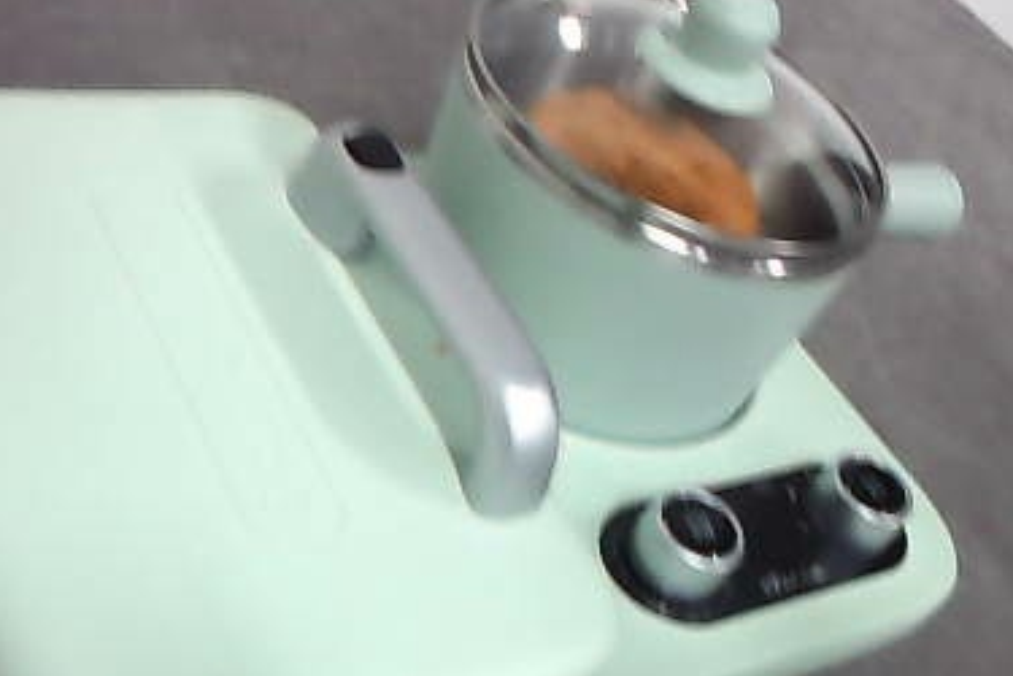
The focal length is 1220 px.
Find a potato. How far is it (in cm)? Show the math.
Location: (644, 158)
Edges: (538, 102), (759, 205)
Span in the image = √((759 - 538)² + (205 - 102)²) = 244 px
Real span ≈ 8.5 cm
Distance = focal length · real span / span in the image = 1220 · 8.5 / 244 = 42.5 cm
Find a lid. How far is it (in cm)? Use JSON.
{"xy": [722, 55], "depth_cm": 39.6}
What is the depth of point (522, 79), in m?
0.440
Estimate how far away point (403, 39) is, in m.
0.684
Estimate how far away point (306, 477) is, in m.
0.330
